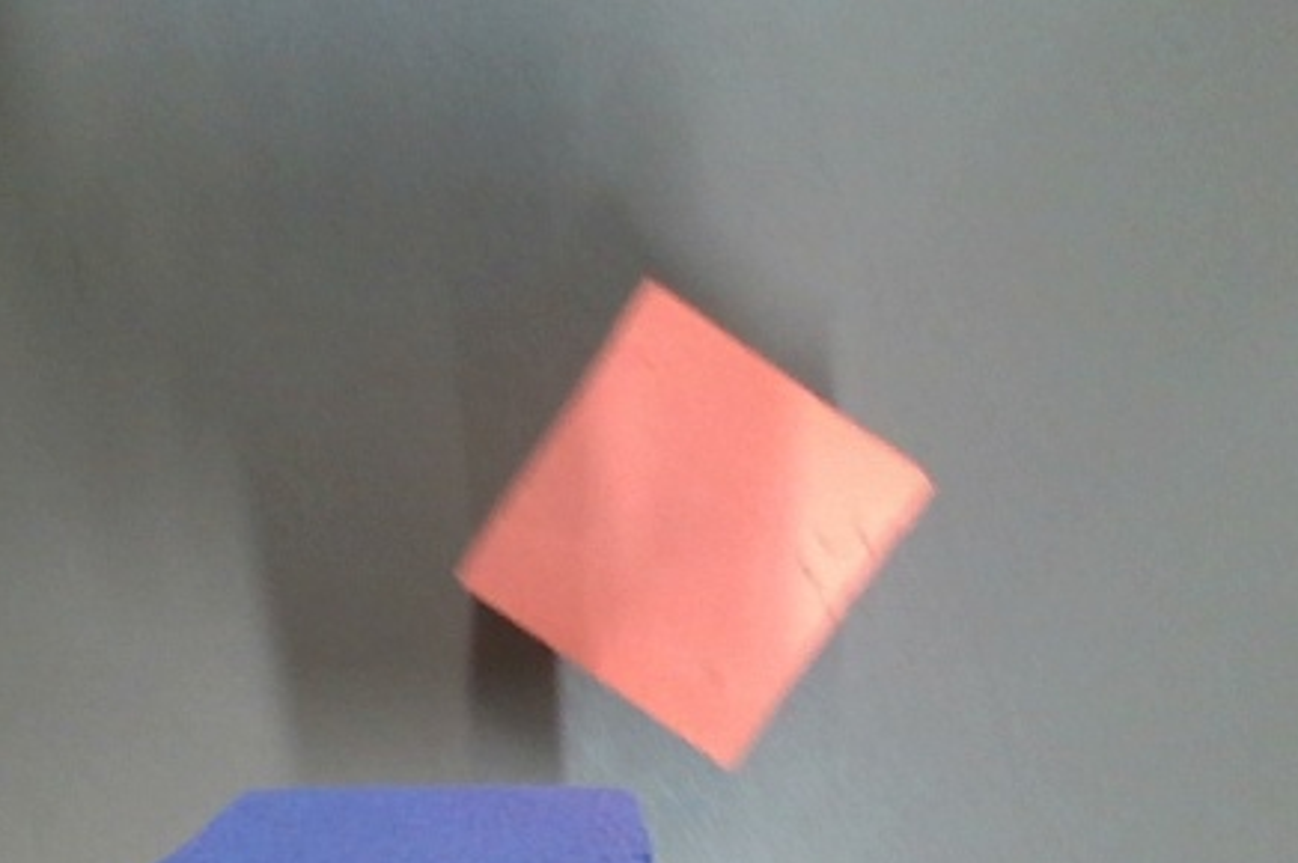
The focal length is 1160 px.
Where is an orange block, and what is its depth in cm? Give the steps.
Location: (704, 516)
Edge pixels: (593, 670), (792, 381)
Apparent size = sqrt((792 - 593)^2 + (670 - 381)^2) = 351 px
Real size ≈ 6.0 cm
Distance = focal length * real size / apparent size = 1160 * 6.0 / 351 = 19.8 cm
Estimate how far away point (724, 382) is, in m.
0.197
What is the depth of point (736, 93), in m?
0.248
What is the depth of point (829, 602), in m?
0.200
